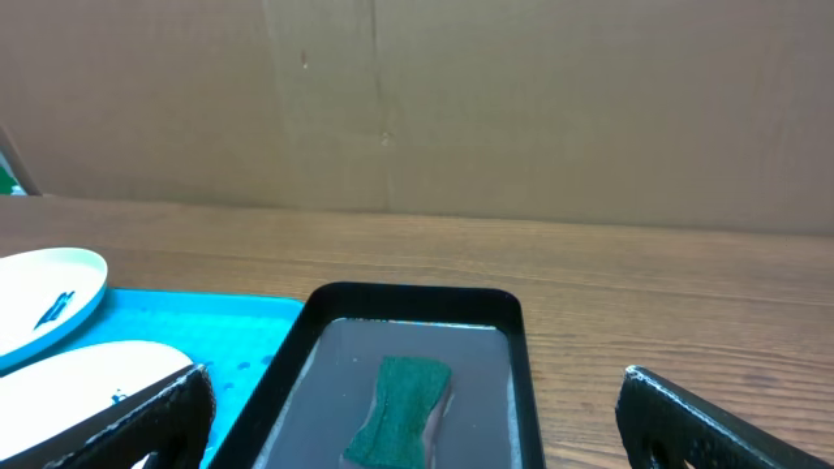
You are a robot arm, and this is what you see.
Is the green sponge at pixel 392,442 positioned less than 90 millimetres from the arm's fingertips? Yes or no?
no
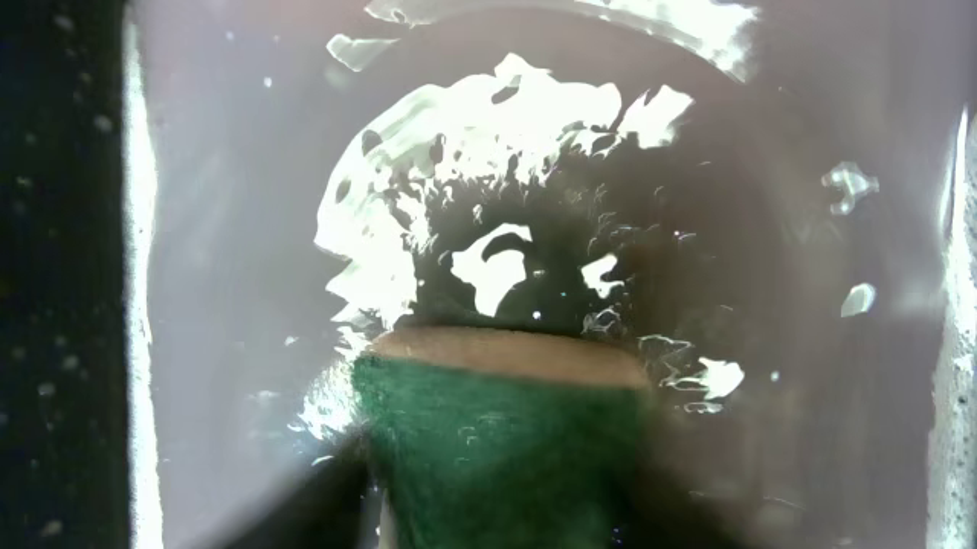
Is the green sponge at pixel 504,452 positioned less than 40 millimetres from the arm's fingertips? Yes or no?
yes
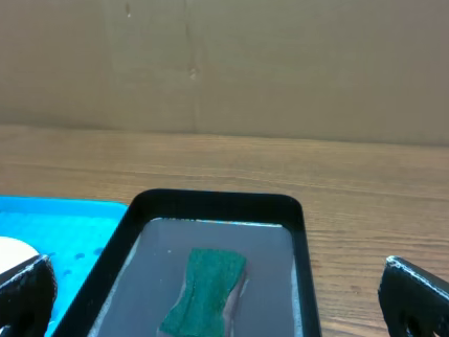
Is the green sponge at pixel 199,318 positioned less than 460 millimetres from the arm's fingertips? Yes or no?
yes
